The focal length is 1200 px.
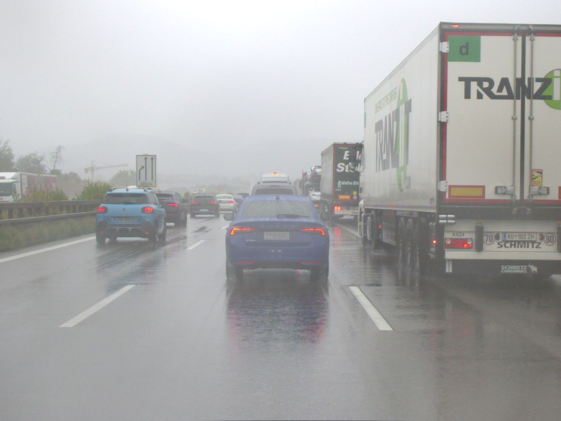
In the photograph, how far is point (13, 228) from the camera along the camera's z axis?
100ft

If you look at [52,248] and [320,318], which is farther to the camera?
[52,248]

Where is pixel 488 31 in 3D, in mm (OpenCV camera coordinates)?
(3117, -2657, 17938)

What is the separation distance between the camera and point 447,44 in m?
18.0

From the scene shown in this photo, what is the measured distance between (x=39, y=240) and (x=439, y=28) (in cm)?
1771

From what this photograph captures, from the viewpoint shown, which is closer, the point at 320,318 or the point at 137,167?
the point at 320,318

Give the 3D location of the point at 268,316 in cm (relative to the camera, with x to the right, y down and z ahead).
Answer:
(-19, 169, 1927)

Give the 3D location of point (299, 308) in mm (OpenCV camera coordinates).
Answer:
(312, 1562, 19314)

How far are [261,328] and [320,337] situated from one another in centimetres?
98

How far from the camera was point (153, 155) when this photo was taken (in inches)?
2984

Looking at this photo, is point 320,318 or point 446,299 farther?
point 320,318

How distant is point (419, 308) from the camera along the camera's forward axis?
18005 millimetres

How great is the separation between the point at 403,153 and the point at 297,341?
3522 millimetres

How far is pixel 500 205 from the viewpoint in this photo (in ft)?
59.0

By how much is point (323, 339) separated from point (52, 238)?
16896 millimetres

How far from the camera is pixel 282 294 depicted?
19345 mm

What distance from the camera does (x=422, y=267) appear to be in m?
18.1

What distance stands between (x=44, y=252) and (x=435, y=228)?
44.3 feet

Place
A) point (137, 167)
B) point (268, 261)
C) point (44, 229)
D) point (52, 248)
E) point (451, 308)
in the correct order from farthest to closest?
point (137, 167) → point (44, 229) → point (52, 248) → point (268, 261) → point (451, 308)

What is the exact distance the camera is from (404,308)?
59.1ft

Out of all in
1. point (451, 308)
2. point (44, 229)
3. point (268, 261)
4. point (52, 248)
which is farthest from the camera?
point (44, 229)

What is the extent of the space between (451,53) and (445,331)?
163 inches

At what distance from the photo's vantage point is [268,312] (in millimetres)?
19287
